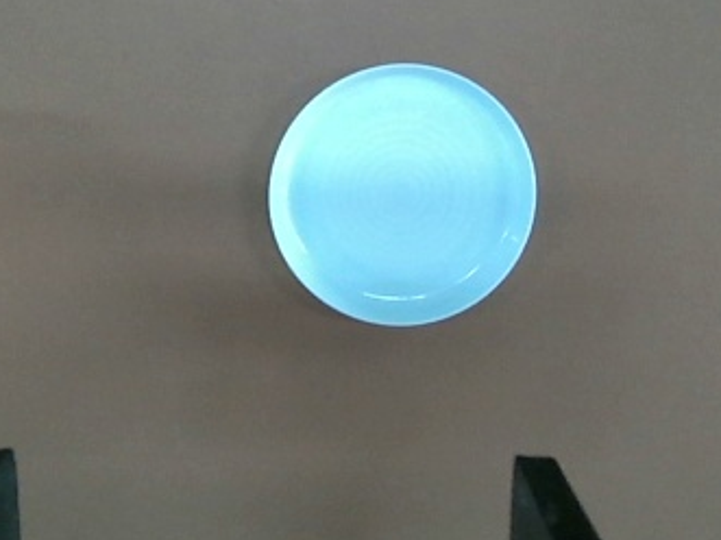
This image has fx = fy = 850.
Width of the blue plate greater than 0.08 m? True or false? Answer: True.
